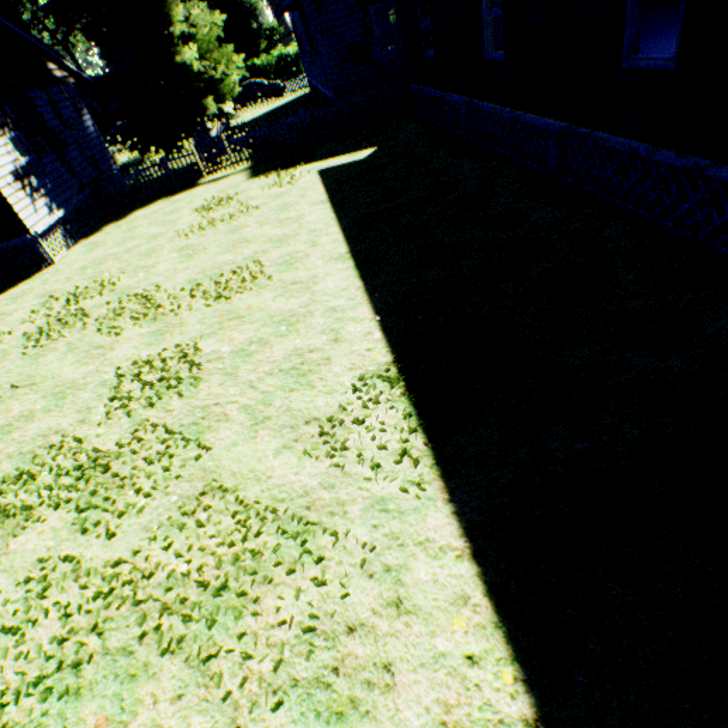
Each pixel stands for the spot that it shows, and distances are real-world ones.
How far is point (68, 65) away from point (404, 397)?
903 inches

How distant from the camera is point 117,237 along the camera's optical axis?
15409mm

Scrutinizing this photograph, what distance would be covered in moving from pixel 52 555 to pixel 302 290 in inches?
214

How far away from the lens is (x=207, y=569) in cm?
405

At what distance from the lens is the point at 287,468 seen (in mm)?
4833

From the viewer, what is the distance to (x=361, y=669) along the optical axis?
3078 mm

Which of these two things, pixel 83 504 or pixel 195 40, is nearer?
pixel 83 504

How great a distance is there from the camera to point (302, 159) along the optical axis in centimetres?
1717

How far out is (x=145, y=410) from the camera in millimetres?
6466

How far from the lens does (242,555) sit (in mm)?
4082

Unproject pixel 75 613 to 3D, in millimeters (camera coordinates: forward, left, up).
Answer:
(4015, 2698, -2327)

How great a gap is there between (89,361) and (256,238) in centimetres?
496

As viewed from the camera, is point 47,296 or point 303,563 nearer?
point 303,563

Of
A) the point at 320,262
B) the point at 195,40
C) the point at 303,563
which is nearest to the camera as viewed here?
the point at 303,563

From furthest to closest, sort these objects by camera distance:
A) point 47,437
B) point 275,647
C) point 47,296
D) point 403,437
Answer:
point 47,296 > point 47,437 > point 403,437 > point 275,647

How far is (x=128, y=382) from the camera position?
23.8 feet

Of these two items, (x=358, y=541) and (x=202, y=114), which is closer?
(x=358, y=541)

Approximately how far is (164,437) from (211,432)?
729 millimetres

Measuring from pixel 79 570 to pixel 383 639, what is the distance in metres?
3.28

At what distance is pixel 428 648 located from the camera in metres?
3.09

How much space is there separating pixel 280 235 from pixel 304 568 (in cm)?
882

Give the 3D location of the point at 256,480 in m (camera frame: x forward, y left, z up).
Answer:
(4.80, 1.17, -1.28)

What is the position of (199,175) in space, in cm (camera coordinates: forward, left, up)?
(1902, 684, 775)
